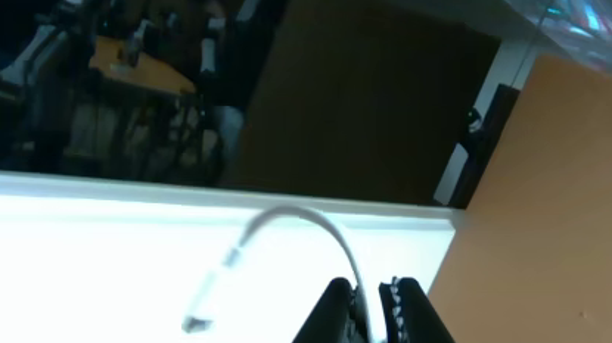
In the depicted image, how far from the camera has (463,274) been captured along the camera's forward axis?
3.247ft

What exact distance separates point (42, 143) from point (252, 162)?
254 millimetres

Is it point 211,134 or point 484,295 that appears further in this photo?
point 484,295

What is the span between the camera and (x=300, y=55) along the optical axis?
64.7 centimetres

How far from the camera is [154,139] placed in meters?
0.585

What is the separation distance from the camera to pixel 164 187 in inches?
23.98

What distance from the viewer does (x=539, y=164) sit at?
0.872 metres

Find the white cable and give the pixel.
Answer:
(331, 225)

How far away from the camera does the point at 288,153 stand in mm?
716

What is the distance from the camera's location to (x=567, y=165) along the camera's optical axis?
2.724 ft

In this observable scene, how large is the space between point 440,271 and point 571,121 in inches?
16.66

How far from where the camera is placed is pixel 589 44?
1.135 metres

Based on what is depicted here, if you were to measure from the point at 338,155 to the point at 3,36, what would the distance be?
0.464 metres

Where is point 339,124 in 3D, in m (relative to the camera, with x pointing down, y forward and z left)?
(-0.074, 0.750, -0.054)

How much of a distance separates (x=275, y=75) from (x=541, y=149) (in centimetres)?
54.9

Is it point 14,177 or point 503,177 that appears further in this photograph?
point 503,177

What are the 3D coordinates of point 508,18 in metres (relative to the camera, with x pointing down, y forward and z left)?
(-0.302, 0.882, -0.397)

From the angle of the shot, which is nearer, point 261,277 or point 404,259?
point 261,277
